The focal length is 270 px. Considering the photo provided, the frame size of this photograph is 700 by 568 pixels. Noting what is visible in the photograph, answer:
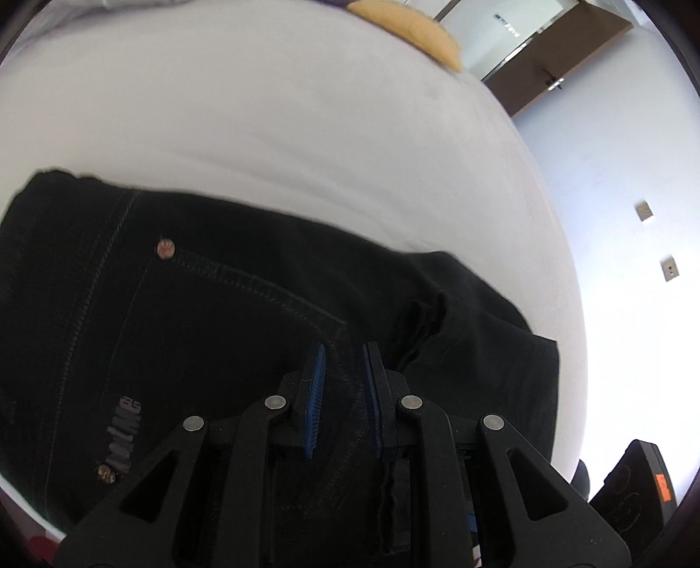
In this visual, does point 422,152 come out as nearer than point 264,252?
No

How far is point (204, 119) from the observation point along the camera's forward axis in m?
0.202

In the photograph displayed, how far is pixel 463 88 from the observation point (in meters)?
0.696

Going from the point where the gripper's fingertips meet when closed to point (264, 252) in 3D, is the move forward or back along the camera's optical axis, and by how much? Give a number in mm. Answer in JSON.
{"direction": "forward", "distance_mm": 58}

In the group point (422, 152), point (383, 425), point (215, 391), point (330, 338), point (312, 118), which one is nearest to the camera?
point (383, 425)

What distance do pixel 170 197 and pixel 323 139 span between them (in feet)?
0.565

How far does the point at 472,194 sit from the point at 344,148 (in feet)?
0.767

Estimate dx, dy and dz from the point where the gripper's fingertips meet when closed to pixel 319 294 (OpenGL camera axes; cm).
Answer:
(-1.8, 2.7, -6.7)

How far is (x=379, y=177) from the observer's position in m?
0.281

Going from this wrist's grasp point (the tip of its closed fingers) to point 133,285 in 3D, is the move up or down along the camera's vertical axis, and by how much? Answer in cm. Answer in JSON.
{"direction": "up", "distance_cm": 3.4}

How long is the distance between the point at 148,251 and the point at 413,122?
16.31 inches

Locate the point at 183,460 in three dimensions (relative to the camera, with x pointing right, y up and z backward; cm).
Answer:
(-4.4, -4.8, -5.2)

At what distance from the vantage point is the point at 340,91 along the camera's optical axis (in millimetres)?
318

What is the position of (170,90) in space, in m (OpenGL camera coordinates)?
(-0.190, 0.212, -0.193)

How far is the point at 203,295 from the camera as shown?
0.156 m

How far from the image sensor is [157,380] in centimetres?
12.3

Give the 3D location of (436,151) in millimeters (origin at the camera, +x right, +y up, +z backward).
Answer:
(145, 209, -376)

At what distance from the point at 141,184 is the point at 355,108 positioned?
0.930 ft

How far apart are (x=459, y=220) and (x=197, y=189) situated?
1.006 feet

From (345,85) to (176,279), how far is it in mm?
363

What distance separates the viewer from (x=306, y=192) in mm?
228

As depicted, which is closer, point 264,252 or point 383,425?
point 383,425

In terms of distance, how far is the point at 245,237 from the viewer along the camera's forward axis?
0.186 m

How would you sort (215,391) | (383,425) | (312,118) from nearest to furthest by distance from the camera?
(383,425)
(215,391)
(312,118)

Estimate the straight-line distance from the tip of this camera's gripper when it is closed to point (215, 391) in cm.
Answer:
8.0

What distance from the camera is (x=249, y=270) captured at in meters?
0.179

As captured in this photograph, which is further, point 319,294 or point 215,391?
point 319,294
